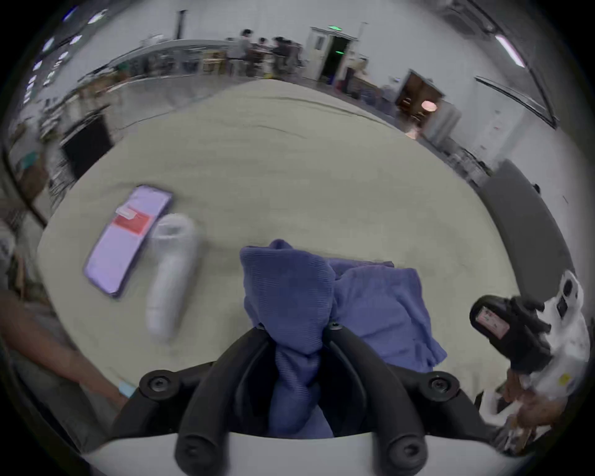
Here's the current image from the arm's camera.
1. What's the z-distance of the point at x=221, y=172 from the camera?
10.0 inches
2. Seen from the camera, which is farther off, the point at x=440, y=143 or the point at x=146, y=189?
The point at x=440, y=143
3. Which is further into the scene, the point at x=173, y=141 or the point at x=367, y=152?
The point at x=367, y=152
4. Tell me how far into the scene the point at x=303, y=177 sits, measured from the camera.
11.7 inches
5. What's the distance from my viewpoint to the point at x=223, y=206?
8.7 inches
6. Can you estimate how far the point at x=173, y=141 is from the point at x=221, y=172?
6.7 inches
